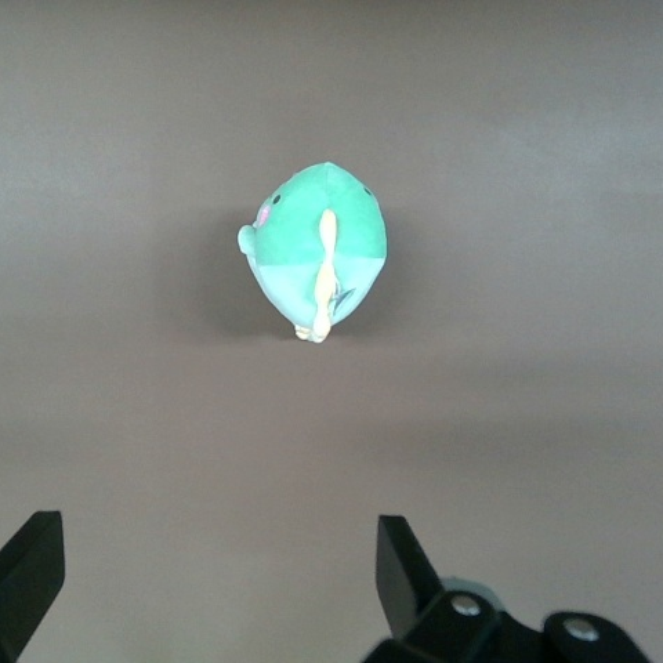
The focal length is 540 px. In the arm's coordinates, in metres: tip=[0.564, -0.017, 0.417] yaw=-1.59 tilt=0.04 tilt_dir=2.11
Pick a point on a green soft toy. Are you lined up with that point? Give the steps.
Green soft toy: pixel (314, 245)
Where the gripper would land: (258, 336)
Offset right in the picture ≈ 0.045 m
Offset up in the picture ≈ 0.092 m
Picture right, in the arm's axes = (cos(yaw), sin(yaw)) = (cos(-1.59), sin(-1.59)) = (-0.019, -1.000)
Picture up, in the arm's axes = (-sin(yaw), cos(yaw)) = (1.000, -0.019)
Move = offset right · picture right + offset up · picture up = 0.045 · (-0.019, -1.000) + 0.092 · (1.000, -0.019) = (0.091, -0.047) m
New position = tip + move = (0.564, -0.017) + (0.091, -0.047) = (0.655, -0.064) m
Length of the move = √(0.091² + (-0.047)²) = 0.102 m
Lined up (within 0.02 m)? 0.102 ≥ 0.02, so no
